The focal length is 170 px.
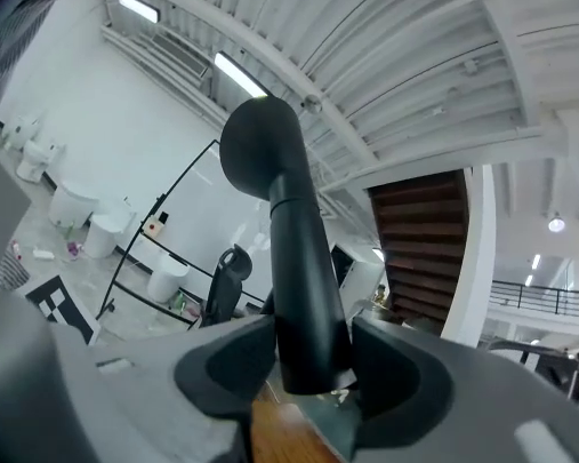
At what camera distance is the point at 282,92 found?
1.852m

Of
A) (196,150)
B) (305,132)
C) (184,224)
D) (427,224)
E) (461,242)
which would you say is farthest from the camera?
(196,150)

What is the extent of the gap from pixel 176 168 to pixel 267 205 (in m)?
2.063

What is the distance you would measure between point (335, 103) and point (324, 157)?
3.061 ft

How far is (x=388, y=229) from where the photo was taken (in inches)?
90.51

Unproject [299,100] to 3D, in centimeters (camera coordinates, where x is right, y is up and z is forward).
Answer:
(8.3, 162.6, 184.2)

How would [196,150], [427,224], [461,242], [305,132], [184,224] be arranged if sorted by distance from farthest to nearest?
[196,150], [305,132], [427,224], [461,242], [184,224]

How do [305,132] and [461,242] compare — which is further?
[305,132]

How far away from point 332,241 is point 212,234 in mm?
2884

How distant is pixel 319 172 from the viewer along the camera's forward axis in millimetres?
2829

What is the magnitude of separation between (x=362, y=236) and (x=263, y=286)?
8.957ft

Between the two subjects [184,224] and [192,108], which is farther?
[192,108]

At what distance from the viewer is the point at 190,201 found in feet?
4.084

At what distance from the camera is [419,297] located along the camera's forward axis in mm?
2125

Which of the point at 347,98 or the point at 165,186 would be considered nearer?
the point at 347,98

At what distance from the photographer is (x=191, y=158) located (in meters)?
2.613

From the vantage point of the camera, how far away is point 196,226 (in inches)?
50.41

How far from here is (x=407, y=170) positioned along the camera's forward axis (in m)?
1.522

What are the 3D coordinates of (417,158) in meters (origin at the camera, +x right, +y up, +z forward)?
(1.214, 0.724, 1.320)

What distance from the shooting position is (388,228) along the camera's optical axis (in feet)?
7.562

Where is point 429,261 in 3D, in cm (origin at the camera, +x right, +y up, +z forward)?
(192.6, -41.5, 189.7)

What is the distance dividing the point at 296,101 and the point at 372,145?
1.113 meters

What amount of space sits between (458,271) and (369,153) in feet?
6.144
